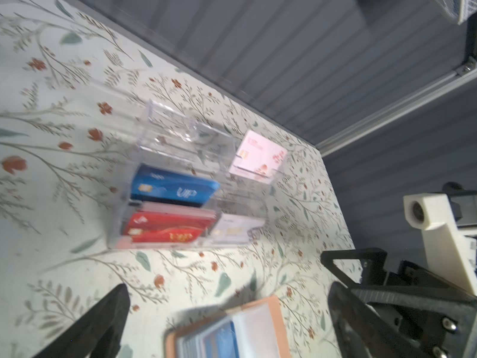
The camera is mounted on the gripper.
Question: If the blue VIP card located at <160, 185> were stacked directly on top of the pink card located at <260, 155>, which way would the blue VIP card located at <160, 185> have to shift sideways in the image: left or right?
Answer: Right

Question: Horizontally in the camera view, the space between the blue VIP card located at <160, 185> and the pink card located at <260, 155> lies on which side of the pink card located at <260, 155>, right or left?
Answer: Left

